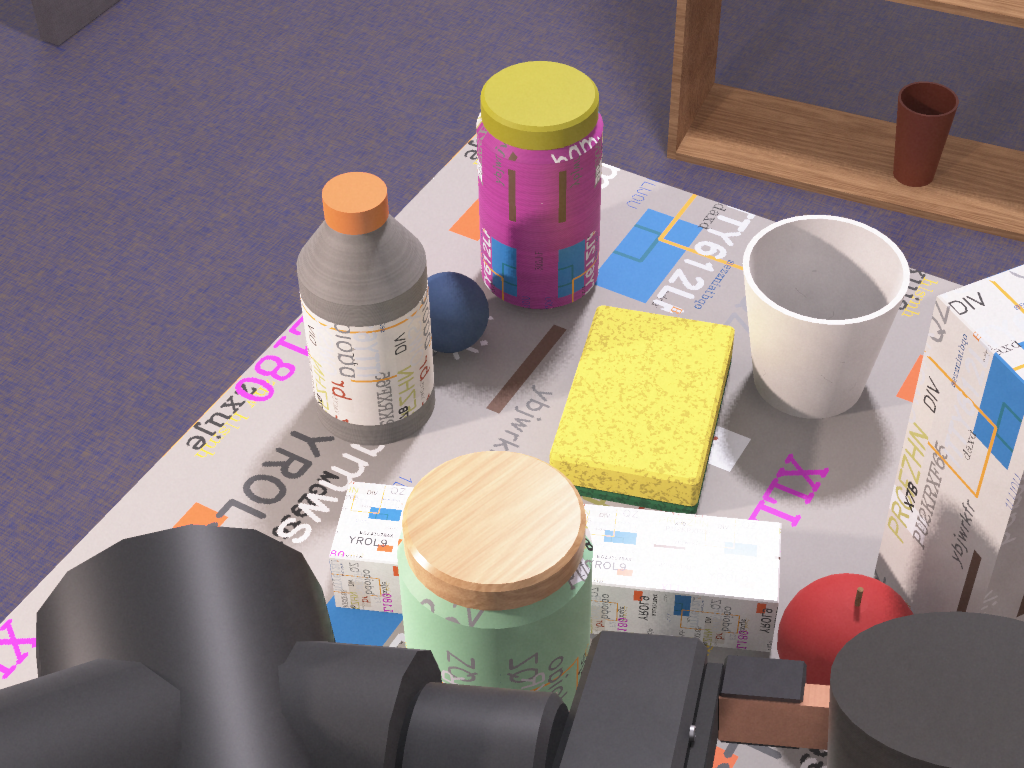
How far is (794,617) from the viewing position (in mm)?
716

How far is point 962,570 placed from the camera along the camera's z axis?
713 millimetres

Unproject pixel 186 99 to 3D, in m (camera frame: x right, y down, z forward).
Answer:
(-0.430, -0.376, 2.223)

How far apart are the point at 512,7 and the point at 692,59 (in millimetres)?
399

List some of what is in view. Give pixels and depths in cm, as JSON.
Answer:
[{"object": "jar", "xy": [498, 573], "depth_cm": 60.9}]

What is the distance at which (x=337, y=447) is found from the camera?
2.790 feet

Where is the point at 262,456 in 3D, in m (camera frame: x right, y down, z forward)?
(-0.126, 0.036, 0.847)

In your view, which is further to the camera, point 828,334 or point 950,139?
point 950,139

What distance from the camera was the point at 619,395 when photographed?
2.748 feet

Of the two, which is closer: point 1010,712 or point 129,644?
point 1010,712

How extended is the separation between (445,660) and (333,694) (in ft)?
0.463

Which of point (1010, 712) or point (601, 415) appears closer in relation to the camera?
point (1010, 712)

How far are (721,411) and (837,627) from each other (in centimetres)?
18.7

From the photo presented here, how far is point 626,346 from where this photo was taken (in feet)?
2.829

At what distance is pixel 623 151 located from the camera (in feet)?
6.996

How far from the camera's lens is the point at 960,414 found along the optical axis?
67.5cm

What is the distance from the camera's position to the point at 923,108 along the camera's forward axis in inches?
80.26

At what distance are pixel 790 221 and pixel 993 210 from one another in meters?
1.260
